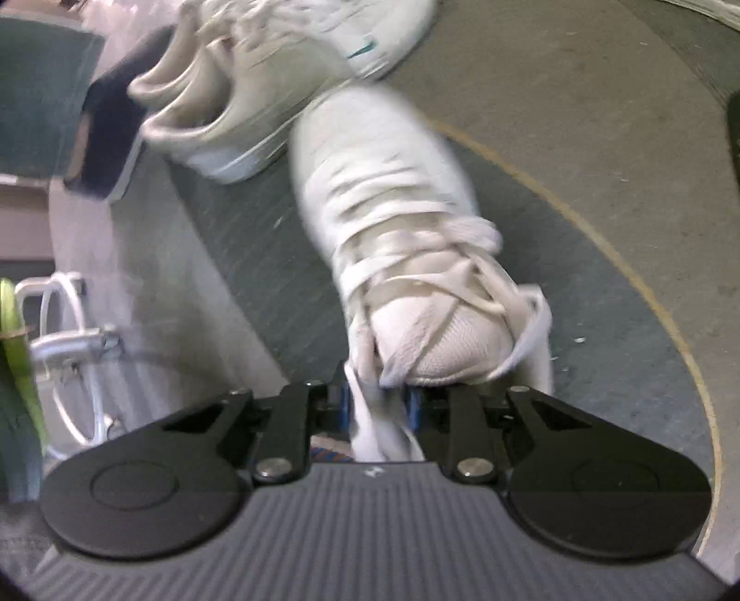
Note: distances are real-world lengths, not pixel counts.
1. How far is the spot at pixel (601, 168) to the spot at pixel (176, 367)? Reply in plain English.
A string stretched from the spot at pixel (601, 168) to the spot at pixel (176, 367) would measure 53.0 cm.
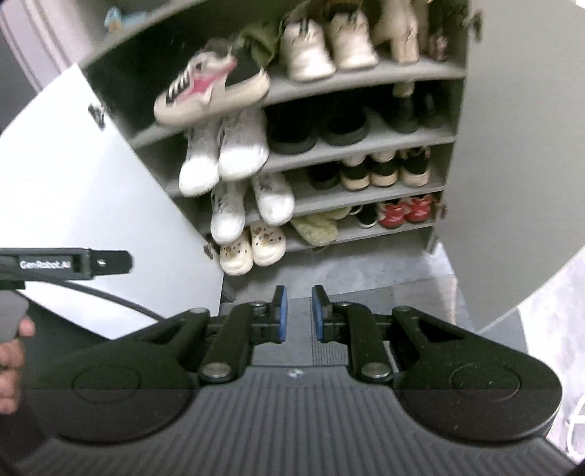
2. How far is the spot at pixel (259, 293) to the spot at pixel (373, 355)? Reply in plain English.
A string stretched from the spot at pixel (259, 293) to the spot at pixel (373, 355) would measure 97.3 cm.
